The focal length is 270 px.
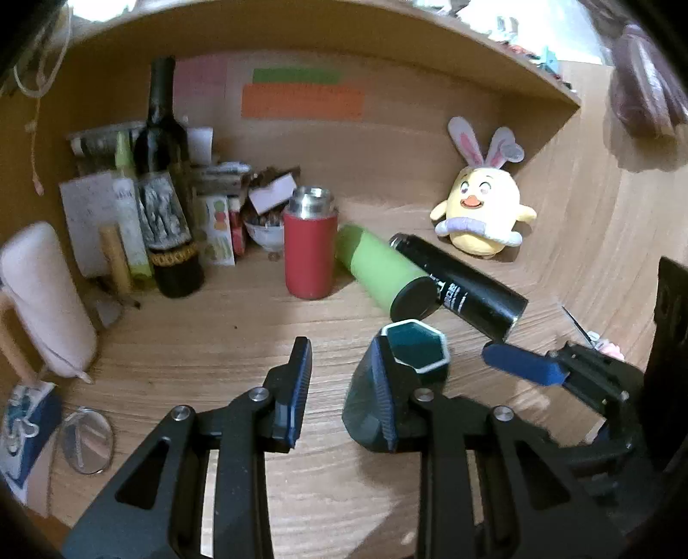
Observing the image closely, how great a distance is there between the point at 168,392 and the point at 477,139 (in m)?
0.675

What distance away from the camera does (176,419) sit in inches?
2.40

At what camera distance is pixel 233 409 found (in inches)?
2.77

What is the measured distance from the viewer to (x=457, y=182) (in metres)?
0.470

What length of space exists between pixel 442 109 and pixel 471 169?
0.449 ft

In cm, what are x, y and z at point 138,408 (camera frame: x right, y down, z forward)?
(-18.4, 11.7, 16.1)

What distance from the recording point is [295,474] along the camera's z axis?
0.488 ft

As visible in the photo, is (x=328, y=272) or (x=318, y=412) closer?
(x=318, y=412)

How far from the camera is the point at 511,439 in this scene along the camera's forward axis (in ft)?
0.170

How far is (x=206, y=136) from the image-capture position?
0.263 metres

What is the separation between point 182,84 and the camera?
28.9 centimetres

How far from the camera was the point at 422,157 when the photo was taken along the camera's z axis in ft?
1.563

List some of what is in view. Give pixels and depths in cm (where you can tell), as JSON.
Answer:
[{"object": "cup", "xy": [413, 357], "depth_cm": 17.1}, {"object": "small round mirror", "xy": [86, 441]}]

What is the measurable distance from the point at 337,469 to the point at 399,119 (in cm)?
52.4

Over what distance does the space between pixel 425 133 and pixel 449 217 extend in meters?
0.176

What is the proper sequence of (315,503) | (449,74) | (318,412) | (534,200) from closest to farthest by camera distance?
(315,503), (318,412), (449,74), (534,200)

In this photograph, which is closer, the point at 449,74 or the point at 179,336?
the point at 179,336

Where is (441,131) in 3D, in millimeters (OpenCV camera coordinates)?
(198, -297, 450)
